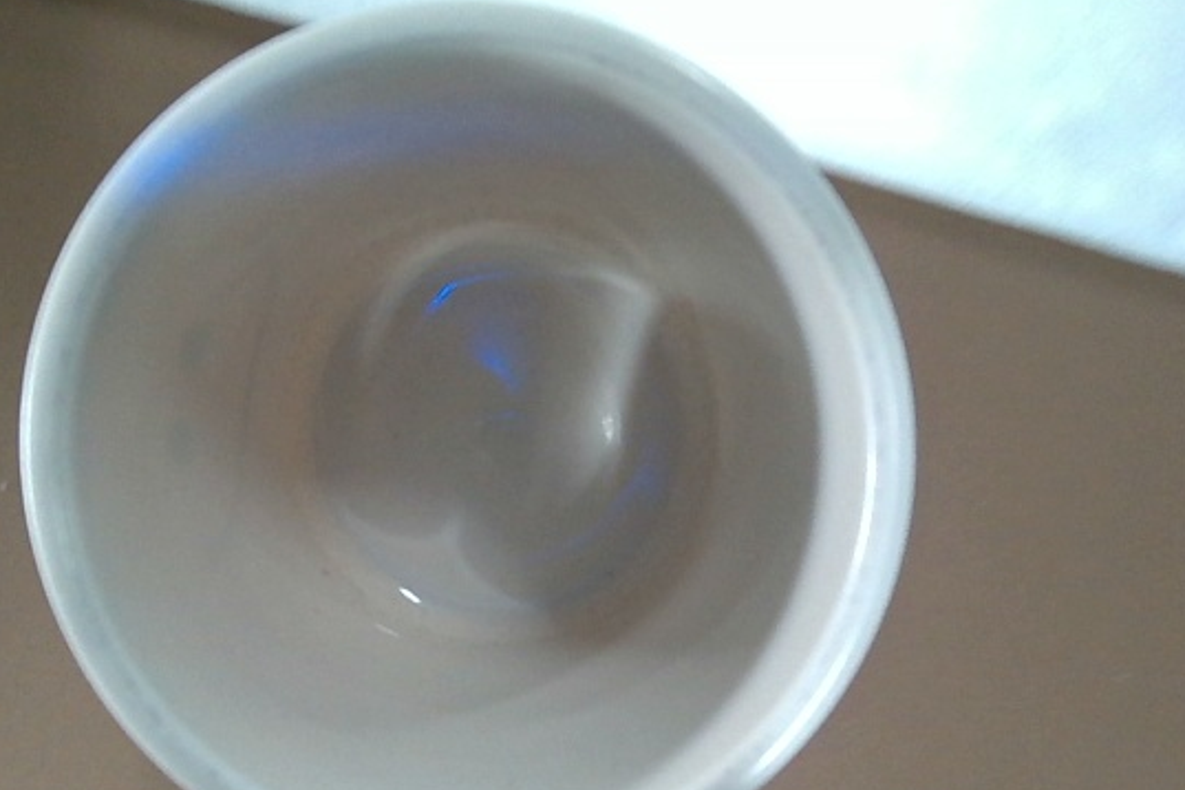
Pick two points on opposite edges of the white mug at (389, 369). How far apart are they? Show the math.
Real size ≈ 9.9 cm
Endpoints: (148, 129), (782, 762)
Size in pixels = √((782 - 148)² + (762 - 129)²) = 896 px
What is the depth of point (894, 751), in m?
0.23
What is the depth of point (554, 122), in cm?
11.3
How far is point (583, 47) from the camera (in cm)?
9.5
